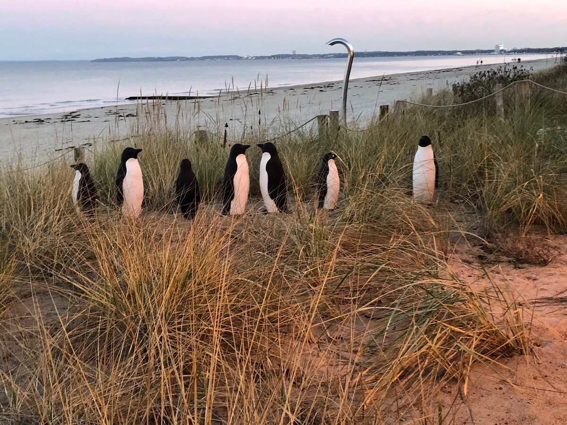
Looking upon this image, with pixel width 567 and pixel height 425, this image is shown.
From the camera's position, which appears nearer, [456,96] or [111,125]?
[456,96]

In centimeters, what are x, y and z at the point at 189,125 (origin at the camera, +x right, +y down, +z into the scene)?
(-113, -105, 588)

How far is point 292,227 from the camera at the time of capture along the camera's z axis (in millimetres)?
2961

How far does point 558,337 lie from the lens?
2.11m

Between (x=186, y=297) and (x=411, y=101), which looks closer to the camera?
(x=186, y=297)

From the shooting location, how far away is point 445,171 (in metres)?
4.70

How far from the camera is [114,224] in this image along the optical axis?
2.90 m

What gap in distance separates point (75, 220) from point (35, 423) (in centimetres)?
194

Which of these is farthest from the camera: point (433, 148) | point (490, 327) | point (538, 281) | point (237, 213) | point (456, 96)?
point (456, 96)

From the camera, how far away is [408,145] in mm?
5137

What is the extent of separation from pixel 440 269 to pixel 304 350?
93cm

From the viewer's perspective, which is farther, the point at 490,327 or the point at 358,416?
the point at 490,327

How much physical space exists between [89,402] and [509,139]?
4372mm

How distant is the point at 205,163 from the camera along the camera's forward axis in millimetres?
4785

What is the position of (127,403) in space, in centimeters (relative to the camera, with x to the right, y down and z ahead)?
(-54, 67, 171)

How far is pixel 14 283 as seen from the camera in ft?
9.12

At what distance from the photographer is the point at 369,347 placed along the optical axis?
219cm

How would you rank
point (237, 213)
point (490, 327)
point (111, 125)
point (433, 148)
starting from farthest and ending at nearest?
point (111, 125) → point (433, 148) → point (237, 213) → point (490, 327)

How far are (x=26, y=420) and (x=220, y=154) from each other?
363 centimetres

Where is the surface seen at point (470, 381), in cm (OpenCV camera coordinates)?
(73, 65, 190)

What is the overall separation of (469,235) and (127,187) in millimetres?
2593

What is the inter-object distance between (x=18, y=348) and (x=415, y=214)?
240 centimetres

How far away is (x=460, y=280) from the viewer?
220 centimetres
